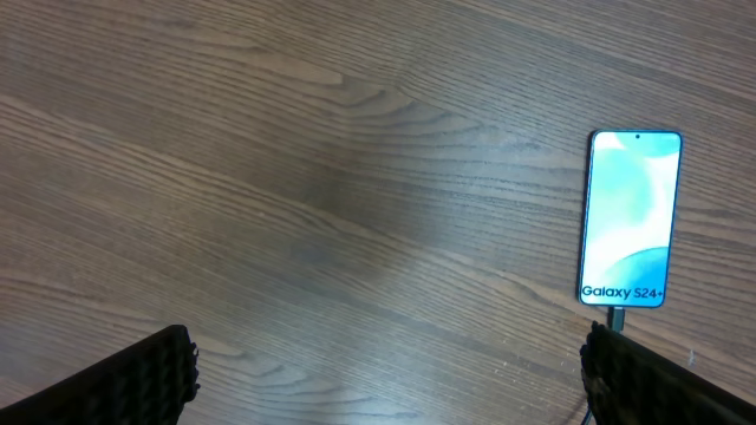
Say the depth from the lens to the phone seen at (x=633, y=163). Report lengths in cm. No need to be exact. 33cm
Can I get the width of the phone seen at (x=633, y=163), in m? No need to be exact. 0.08m
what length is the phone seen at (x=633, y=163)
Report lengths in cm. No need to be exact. 16cm
